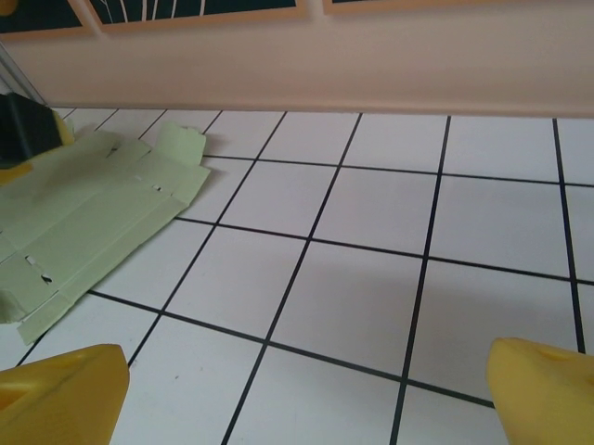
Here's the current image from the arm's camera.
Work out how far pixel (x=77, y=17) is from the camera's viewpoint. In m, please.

0.533 meters

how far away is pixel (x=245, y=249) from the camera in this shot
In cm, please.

33.7 centimeters

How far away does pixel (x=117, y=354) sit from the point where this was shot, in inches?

3.6 inches

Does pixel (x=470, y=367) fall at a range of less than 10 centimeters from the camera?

no

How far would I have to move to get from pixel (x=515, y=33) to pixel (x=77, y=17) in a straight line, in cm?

57.7 centimeters

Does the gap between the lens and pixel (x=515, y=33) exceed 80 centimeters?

no

